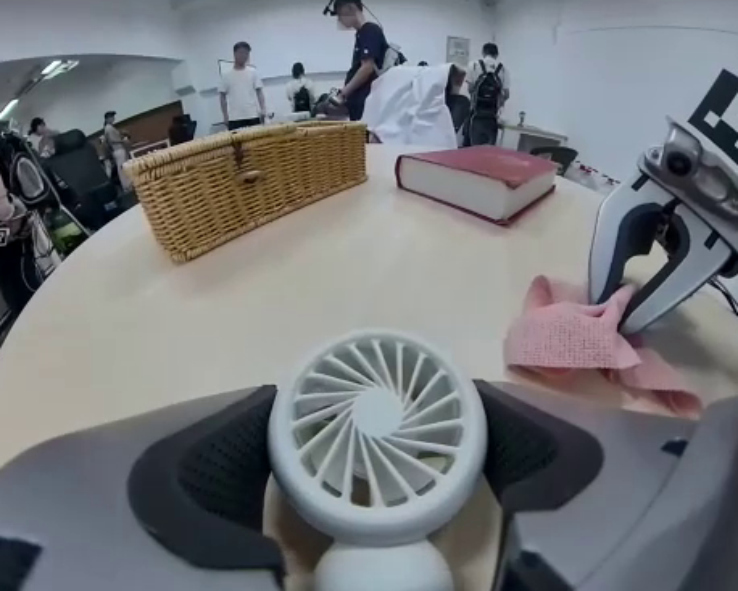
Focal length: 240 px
(1) How much more depth does the point at column 176, row 234 have than the small white fan @ column 377, row 433 in cm? Round it.
Solution: 10 cm.
(2) I want the depth gap: how far behind the point at column 226, row 185 is the point at column 178, row 74 in cm? Round it.
Solution: 244 cm.
(3) Compute the norm of the vector from the small white fan @ column 377, row 433 to the point at column 518, row 197. Report lengths in cm. Round it.
Solution: 29 cm.
(4) Estimate how far the point at column 450, row 155 lies from the point at column 176, row 234 in the physical scene. Report lengths in cm. Round it.
Solution: 37 cm.
(5) How much farther into the scene does the point at column 450, row 155 lie than the point at column 451, row 182 in cm? Round it.
Solution: 5 cm.
(6) Along the viewing direction, how far away is the point at column 518, row 197 in cm? Round it.
Solution: 24 cm.
(7) Checking: how far is the point at column 547, row 139 from my camera right now in cm? Round it.
Solution: 236 cm.
(8) How far is the point at column 547, row 139 away from the point at column 178, row 74 in cm? Round it.
Solution: 615 cm.
